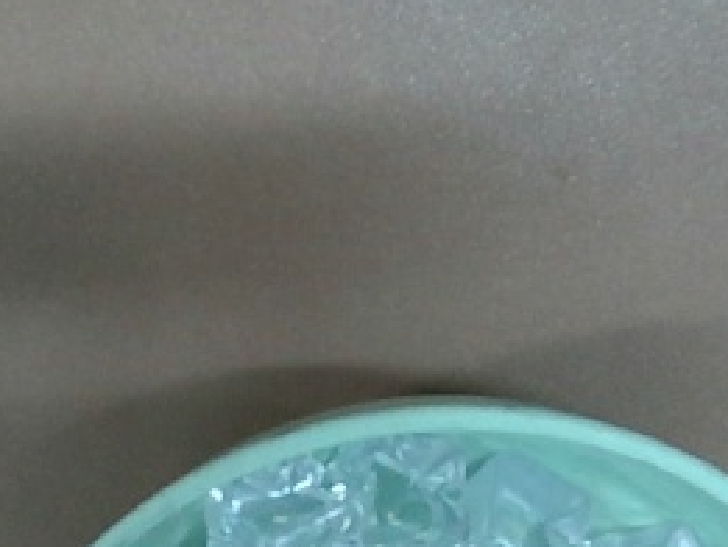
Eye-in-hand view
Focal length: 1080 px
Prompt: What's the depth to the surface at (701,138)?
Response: About 183 mm

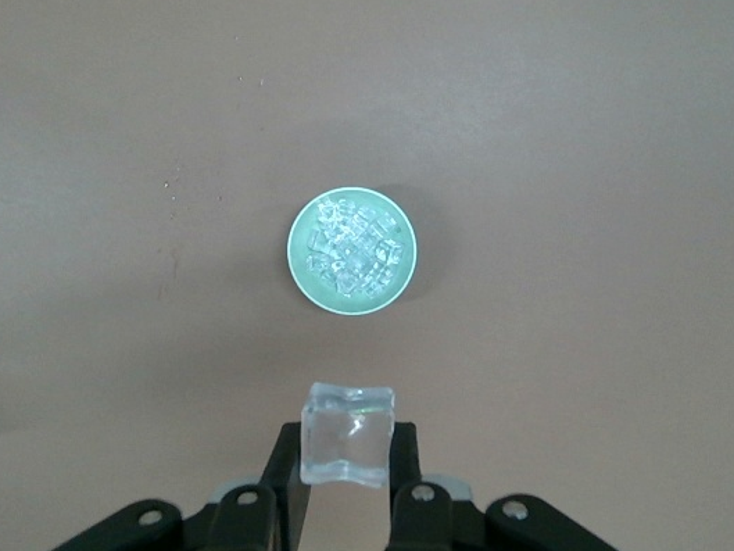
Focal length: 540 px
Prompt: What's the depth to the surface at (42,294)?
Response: About 633 mm

